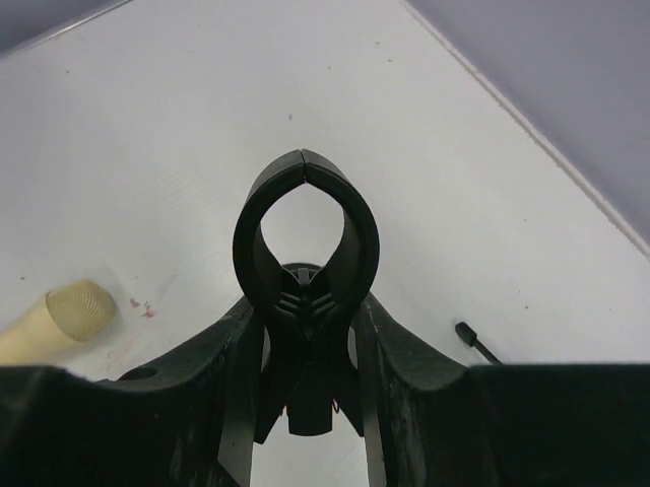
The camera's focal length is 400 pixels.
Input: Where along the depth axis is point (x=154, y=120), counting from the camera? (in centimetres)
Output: 40.1 centimetres
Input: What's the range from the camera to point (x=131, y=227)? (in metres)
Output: 0.368 metres
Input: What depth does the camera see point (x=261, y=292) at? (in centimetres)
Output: 11.6 centimetres
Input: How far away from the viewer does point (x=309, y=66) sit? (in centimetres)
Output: 43.5 centimetres
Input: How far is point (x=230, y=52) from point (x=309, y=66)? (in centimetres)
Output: 8.8 centimetres
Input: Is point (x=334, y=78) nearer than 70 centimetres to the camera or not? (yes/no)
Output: yes
